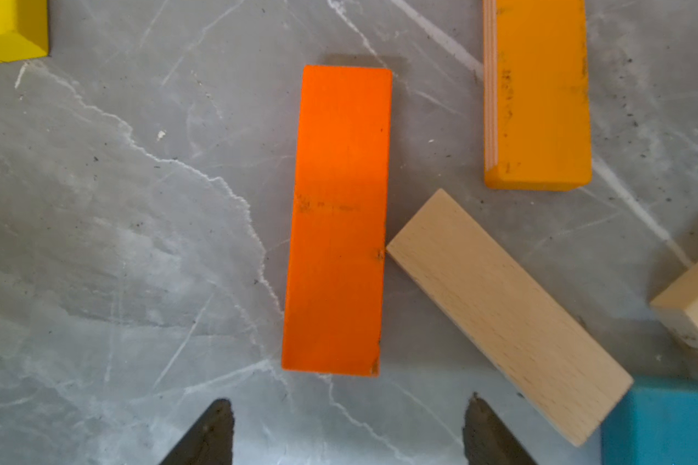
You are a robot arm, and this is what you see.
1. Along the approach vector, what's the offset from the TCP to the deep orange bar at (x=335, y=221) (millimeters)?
Approx. 35 millimeters.
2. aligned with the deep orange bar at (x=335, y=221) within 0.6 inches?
No.
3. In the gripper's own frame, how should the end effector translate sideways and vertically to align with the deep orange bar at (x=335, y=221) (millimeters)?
Left by 2 millimeters, then up by 35 millimeters.
